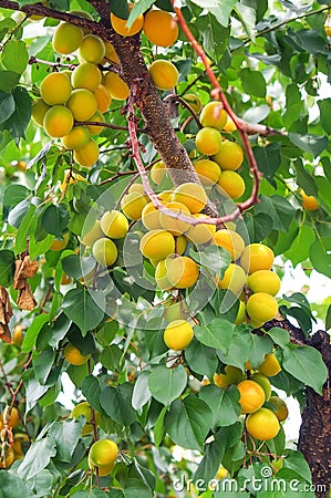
Query: What's the grasp width for the green leaf near (188,422)?
Result: around 0.06 m
Query: gripper aperture needed for the ripe apricot near (161,28)?
Result: around 0.05 m
Query: Depth of the ripe apricot near (161,28) from the viewer?
Result: around 1.32 m
Query: Depth of the green leaf near (188,422) from the viewer?
Result: around 1.28 m
